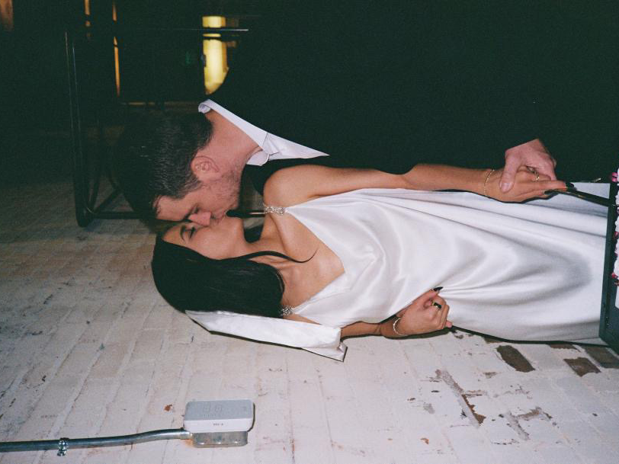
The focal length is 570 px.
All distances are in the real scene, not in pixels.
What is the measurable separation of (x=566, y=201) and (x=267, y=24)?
1.11m

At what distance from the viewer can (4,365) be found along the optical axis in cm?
204

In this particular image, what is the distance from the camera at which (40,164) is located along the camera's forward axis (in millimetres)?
6239

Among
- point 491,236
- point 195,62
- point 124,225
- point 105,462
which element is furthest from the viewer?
point 195,62

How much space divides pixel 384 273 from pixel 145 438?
0.85 meters

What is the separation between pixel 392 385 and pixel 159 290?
88 centimetres

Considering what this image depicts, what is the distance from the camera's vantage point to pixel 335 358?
6.52ft

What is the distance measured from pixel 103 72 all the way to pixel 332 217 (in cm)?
1069

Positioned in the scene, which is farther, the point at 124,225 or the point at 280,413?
the point at 124,225

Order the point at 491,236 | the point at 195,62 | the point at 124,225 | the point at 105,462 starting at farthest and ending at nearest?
1. the point at 195,62
2. the point at 124,225
3. the point at 491,236
4. the point at 105,462

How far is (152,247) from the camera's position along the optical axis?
11.1ft

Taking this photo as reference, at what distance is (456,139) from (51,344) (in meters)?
1.68

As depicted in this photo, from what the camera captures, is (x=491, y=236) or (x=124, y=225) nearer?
(x=491, y=236)

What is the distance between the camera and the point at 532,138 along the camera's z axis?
5.53 feet

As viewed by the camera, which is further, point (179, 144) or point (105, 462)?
point (179, 144)

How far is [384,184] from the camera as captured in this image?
1.84 metres

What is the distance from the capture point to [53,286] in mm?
2778

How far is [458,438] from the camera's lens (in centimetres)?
157

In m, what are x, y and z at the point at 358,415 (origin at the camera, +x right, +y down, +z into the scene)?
(0.15, 0.55, 1.70)

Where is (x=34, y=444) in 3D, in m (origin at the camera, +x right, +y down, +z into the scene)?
(-0.73, 0.57, 1.52)

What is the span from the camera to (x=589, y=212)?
5.91 feet

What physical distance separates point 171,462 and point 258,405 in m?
0.34

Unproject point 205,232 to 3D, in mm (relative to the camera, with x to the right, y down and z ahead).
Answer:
(-364, 3, 1994)
